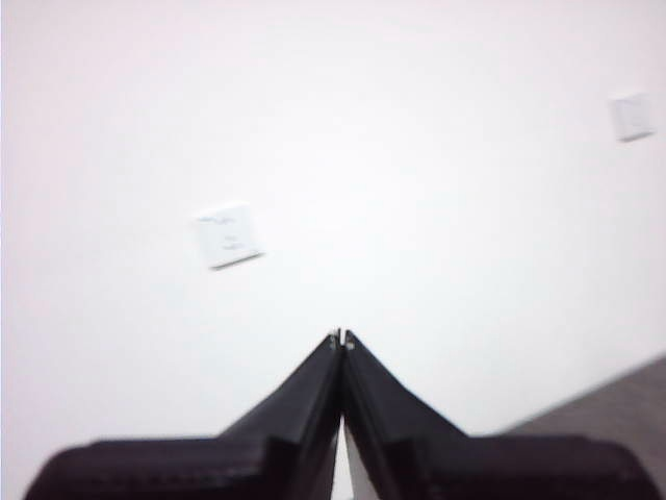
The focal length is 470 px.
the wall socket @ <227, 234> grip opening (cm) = 9.4
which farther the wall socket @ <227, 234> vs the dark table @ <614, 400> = dark table
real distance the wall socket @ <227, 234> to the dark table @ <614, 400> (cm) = 78.0
